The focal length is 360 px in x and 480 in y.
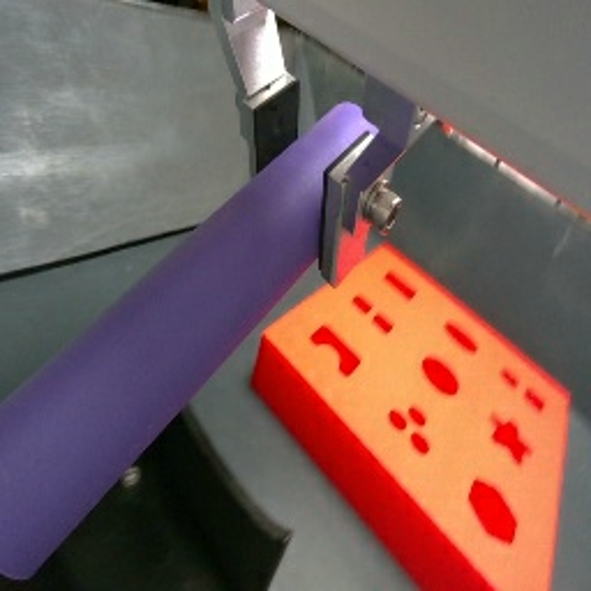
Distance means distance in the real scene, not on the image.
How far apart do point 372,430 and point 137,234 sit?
28.7 cm

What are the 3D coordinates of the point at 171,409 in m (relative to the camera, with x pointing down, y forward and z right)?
(0.026, 0.108, -0.035)

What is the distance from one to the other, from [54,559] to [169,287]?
0.562 feet

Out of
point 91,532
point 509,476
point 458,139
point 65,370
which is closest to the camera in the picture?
point 65,370

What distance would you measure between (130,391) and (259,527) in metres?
0.115

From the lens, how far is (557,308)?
0.444 m

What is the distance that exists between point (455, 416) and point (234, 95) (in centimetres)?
41.4

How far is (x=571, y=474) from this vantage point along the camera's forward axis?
1.229 feet

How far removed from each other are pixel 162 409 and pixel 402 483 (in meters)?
0.194

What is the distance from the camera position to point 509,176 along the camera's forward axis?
0.464 metres

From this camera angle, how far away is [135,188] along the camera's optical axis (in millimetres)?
393

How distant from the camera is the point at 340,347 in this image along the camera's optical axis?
1.050 feet

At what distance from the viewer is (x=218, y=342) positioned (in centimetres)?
11.0

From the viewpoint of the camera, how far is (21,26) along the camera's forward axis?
33.9cm

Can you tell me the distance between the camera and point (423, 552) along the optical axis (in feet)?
0.800

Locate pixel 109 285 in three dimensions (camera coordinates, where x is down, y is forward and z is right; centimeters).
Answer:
(-0.7, 34.7, -17.3)

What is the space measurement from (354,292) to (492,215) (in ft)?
0.807

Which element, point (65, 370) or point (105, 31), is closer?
point (65, 370)

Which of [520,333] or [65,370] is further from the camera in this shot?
[520,333]

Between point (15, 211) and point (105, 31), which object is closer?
point (15, 211)

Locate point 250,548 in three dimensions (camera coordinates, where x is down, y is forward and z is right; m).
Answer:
(0.103, 0.194, -0.021)

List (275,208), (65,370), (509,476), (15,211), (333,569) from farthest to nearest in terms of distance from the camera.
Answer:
(15,211) > (509,476) > (333,569) > (275,208) > (65,370)

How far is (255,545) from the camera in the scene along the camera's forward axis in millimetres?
191
